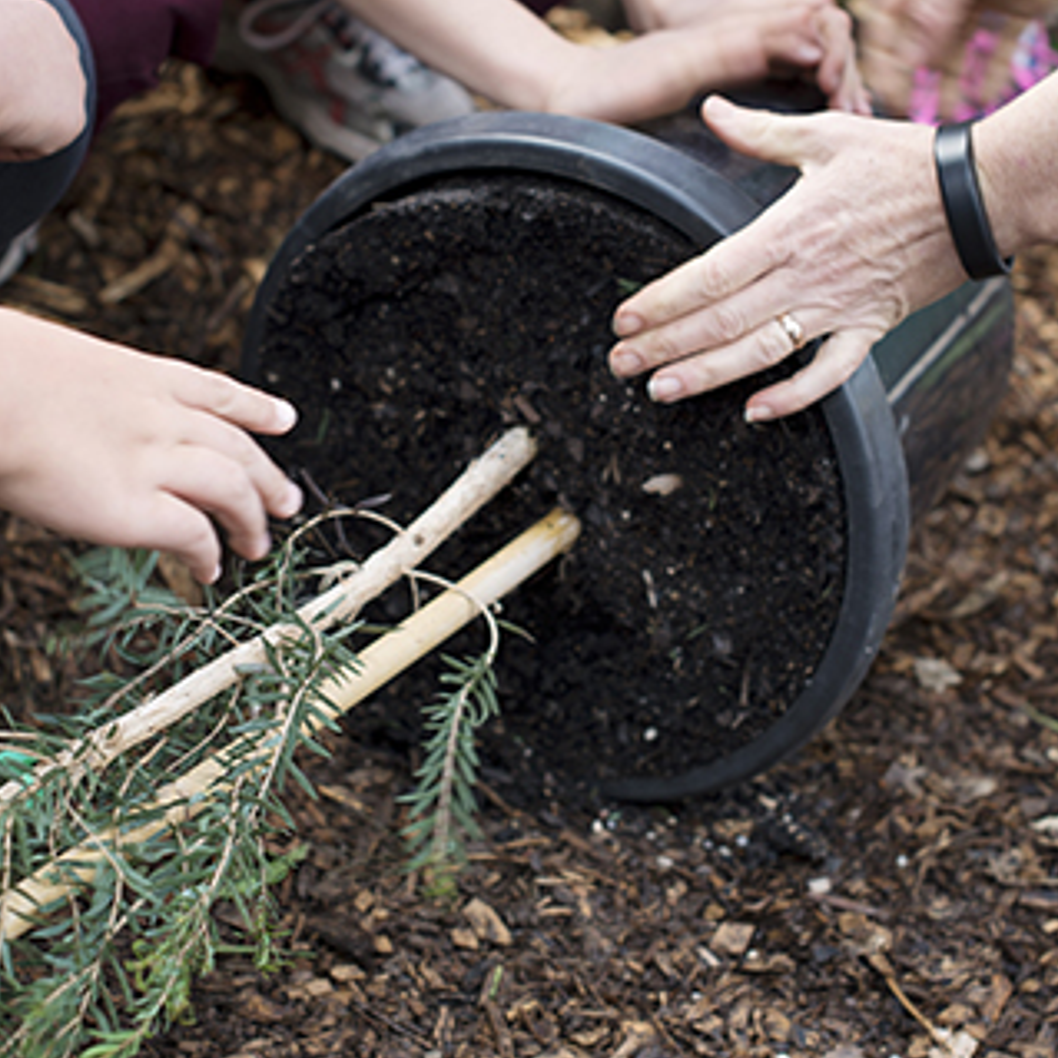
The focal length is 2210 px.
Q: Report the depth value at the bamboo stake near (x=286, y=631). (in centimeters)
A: 84.1 centimeters
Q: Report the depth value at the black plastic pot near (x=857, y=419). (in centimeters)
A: 88.8 centimeters
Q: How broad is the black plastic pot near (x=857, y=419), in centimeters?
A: 27.1 centimeters
